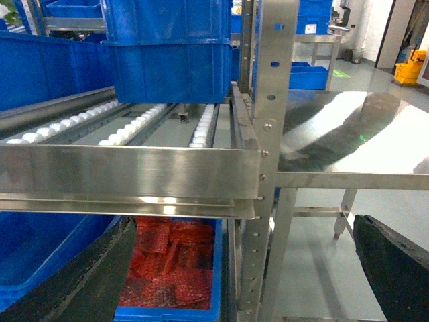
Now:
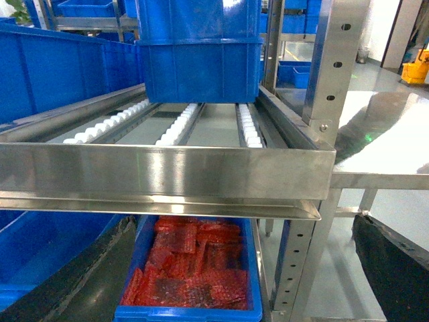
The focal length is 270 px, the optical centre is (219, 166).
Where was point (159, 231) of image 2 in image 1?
hidden
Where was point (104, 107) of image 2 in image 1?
[69, 108]
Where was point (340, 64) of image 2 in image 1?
[276, 63]
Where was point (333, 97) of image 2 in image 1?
[274, 97]
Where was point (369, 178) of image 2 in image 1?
[323, 177]
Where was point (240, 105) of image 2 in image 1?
[208, 105]
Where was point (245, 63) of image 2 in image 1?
[211, 63]
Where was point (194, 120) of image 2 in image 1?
[158, 120]
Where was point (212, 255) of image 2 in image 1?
[184, 255]
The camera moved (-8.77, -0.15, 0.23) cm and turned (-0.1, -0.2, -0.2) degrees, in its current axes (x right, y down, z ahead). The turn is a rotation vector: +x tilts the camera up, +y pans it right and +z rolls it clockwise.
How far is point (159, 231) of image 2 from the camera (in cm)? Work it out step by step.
In image 1: hidden, so can't triangulate
Depth by eye ≈ 90.9 cm
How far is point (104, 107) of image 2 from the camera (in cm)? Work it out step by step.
In image 1: (69, 108)
Lens distortion: small
Corrected for the turn = (69, 108) rotated by (0.1, 0.2, 0.2) degrees = (70, 107)
Disparity in x = 70 - 104 = -34 px
Pixels from centre = 70 - 219 = -149 px
Depth = (focal length × move right - pixels from centre × move ahead) / disparity = (270 × (-8.77) - (-149) × 0.23) / (-34) = (-2367.9 - (-34.27)) / (-34) = -2333.63 / (-34) = 68.6 cm
